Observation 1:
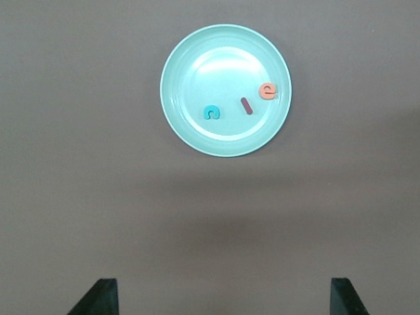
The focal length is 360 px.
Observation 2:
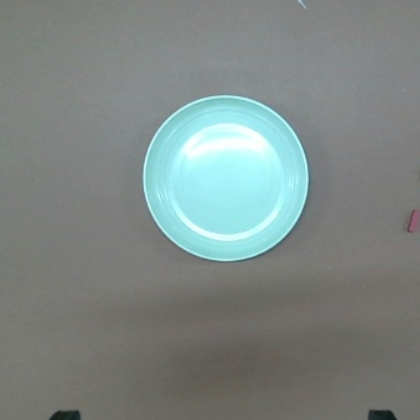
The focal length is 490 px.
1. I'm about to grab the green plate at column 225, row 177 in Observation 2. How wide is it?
19.9 centimeters
